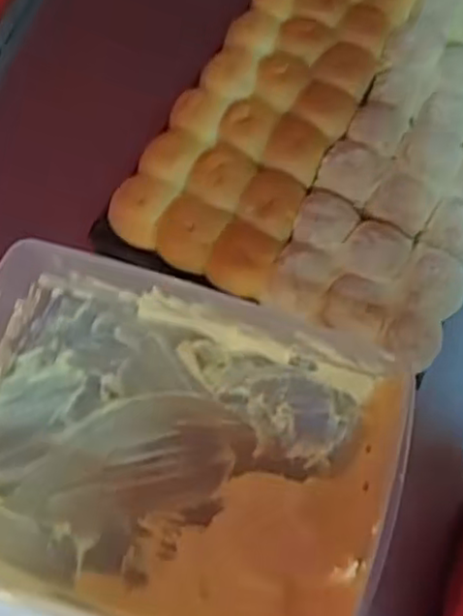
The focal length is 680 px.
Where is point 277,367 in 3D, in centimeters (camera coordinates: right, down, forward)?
(4.1, 5.3, 59.7)

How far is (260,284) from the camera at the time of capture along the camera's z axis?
571 mm

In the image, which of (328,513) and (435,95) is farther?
(435,95)

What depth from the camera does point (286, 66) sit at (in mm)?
630

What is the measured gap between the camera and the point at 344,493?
0.55 metres

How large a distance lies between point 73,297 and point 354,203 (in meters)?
0.27

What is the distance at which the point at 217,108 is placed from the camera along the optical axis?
645mm

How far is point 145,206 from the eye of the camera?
60.1 cm

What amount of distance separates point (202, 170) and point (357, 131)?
0.15 meters

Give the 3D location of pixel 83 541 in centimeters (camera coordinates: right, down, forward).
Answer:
(-11.8, 18.8, 56.0)

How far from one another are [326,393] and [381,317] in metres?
0.09

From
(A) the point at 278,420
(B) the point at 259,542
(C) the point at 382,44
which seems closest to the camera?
(B) the point at 259,542

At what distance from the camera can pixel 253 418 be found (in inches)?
23.03

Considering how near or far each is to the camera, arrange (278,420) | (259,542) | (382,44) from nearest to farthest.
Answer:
(259,542) < (278,420) < (382,44)

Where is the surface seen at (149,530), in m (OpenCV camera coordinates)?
(-0.066, 0.182, 0.562)

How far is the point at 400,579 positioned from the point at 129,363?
0.30m

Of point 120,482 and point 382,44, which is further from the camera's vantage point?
point 382,44

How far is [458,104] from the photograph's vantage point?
2.059 feet

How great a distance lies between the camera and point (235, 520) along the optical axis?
21.40 inches

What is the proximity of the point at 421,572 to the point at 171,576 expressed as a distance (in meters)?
0.21

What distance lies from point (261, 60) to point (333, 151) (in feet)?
0.41

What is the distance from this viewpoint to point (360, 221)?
1.927ft

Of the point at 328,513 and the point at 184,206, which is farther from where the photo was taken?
the point at 184,206
